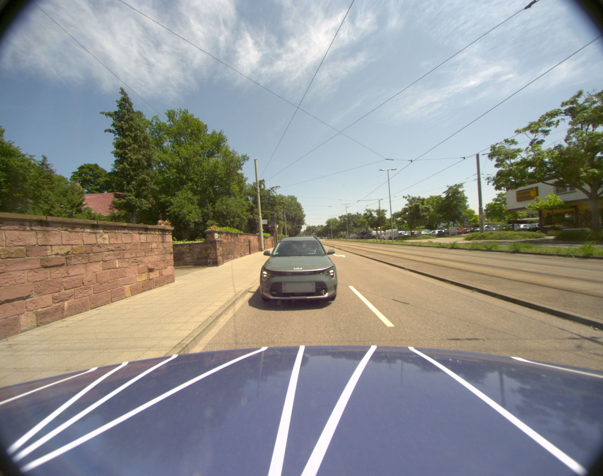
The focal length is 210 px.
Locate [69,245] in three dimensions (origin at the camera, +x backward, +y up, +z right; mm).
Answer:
(-4253, -109, -4677)

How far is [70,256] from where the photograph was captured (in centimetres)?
423

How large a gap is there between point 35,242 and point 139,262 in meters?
2.43

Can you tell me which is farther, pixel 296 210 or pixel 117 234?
pixel 296 210

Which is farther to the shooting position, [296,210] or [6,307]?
[296,210]

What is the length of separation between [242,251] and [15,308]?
1419 centimetres

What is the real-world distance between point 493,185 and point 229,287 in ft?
85.5

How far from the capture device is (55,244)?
157 inches

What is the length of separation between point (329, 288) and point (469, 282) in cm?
504

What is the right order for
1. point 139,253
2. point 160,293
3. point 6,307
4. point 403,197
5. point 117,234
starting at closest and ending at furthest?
point 6,307
point 117,234
point 139,253
point 160,293
point 403,197

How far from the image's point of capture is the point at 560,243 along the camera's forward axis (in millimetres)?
16097

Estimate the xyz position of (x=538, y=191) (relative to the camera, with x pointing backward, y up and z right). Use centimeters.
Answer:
(-2544, 589, 2830)

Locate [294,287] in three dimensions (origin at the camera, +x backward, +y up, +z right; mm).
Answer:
(-4343, -958, -175)

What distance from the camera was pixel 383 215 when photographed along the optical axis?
6028 cm

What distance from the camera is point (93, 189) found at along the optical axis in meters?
52.1

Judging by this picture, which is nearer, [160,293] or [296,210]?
[160,293]

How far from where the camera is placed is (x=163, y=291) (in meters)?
6.72

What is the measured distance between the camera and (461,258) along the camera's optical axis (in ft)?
38.7

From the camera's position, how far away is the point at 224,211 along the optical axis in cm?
2956

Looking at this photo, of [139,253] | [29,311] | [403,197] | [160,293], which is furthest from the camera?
[403,197]

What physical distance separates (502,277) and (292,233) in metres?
73.2

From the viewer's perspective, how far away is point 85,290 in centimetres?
449

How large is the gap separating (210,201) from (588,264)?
33.2m
